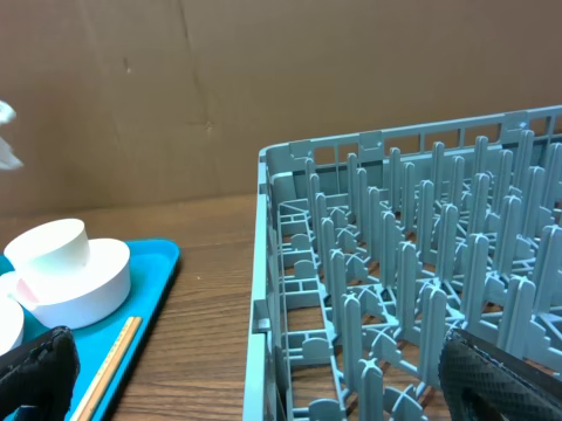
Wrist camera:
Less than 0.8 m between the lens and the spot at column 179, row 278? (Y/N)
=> Y.
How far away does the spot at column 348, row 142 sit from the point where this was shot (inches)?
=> ~20.4 in.
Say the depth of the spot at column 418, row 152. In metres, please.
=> ~0.527 m.
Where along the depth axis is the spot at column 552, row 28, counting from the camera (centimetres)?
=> ~51.6 cm.
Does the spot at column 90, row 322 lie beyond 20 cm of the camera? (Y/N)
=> Y.
